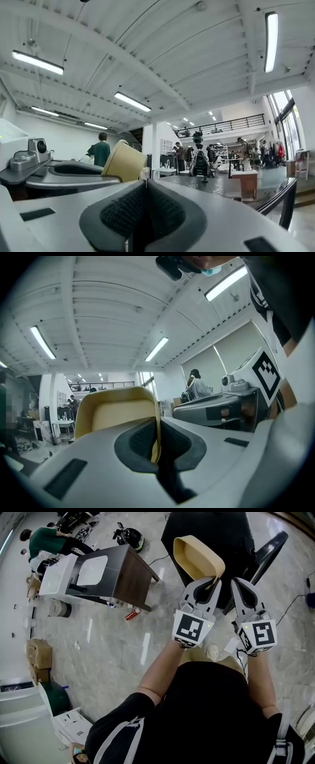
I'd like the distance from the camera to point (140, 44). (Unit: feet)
5.2 ft

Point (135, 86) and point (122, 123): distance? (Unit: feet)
9.6 ft

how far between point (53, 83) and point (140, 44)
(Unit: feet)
9.1 ft

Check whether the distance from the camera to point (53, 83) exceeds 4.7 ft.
Yes

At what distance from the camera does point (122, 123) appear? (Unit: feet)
17.1 ft

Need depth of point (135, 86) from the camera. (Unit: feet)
8.9 ft

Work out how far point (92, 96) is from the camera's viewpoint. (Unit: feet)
9.9 ft

